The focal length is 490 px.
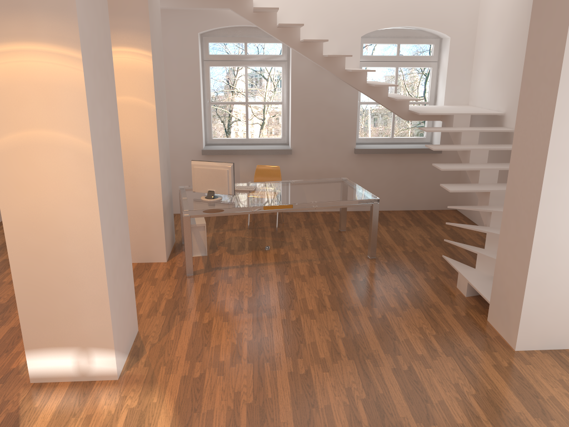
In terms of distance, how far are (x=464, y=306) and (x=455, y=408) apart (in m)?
1.57

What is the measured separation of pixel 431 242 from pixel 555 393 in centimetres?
305

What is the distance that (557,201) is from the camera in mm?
3677

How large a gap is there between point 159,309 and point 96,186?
1.82 meters

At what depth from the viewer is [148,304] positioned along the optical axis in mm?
4785

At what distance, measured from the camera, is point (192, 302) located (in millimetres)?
4820

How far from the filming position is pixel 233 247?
6236 millimetres

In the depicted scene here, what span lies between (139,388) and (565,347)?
11.2 ft

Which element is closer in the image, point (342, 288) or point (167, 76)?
point (342, 288)

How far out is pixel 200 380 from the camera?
365 centimetres

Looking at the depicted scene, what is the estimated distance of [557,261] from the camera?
3.83m

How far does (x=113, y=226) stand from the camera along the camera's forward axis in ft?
11.8

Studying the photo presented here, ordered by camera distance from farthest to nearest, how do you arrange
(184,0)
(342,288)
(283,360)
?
(184,0), (342,288), (283,360)

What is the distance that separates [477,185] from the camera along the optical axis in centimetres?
553

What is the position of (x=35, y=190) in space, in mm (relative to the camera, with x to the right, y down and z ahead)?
(-1618, -146, 3199)

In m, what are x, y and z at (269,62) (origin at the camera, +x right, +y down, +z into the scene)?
(-0.23, -2.25, 7.34)

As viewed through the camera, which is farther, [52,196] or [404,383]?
[404,383]

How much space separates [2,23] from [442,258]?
4952mm

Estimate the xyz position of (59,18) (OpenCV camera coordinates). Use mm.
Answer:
(-1329, -1148, 2906)

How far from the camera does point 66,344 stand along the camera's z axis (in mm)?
3543

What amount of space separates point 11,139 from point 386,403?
302 centimetres

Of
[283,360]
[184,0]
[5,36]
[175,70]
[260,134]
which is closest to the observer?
[5,36]

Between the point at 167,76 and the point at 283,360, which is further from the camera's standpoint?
the point at 167,76
